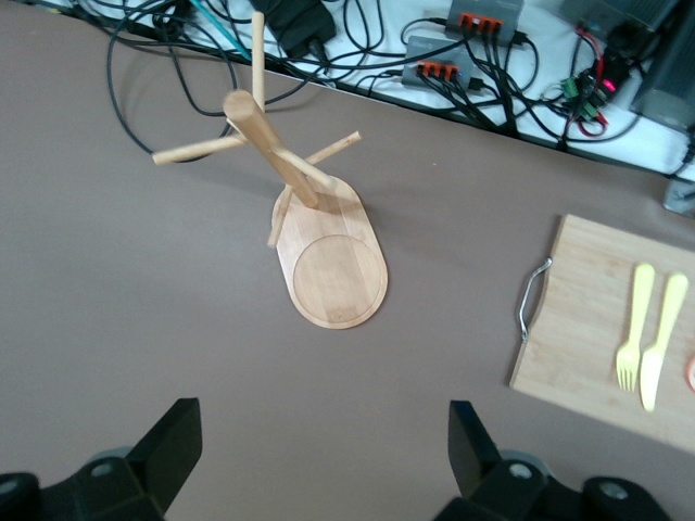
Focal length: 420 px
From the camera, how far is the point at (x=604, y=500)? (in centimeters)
9
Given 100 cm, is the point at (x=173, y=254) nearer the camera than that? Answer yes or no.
yes
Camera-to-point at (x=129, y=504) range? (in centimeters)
9
